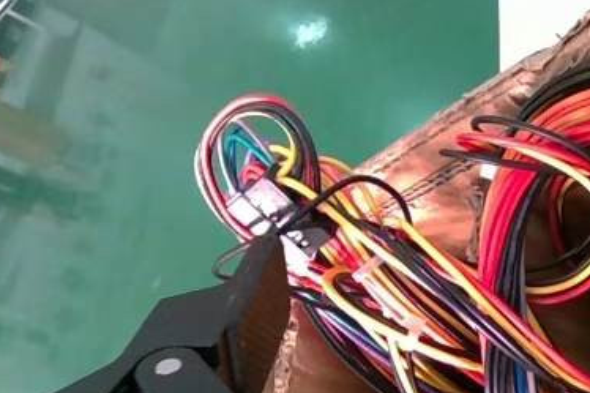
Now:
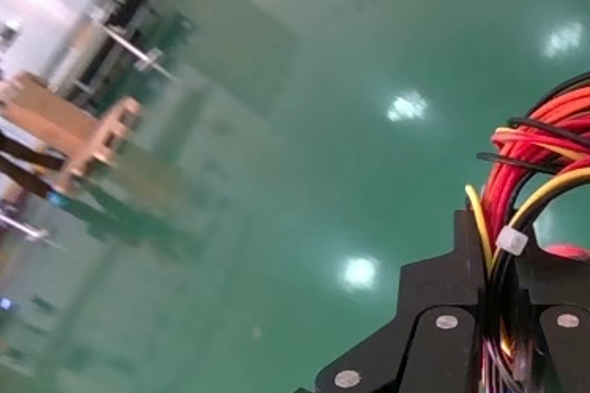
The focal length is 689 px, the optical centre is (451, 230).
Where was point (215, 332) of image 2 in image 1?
[122, 289]
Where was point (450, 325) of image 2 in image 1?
on the gripper
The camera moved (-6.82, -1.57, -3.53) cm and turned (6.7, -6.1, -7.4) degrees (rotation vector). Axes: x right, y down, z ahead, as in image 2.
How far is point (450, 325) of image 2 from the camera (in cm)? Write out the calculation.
Match in image 1: it moves with the camera, so can't triangulate
Depth: about 12.3 cm
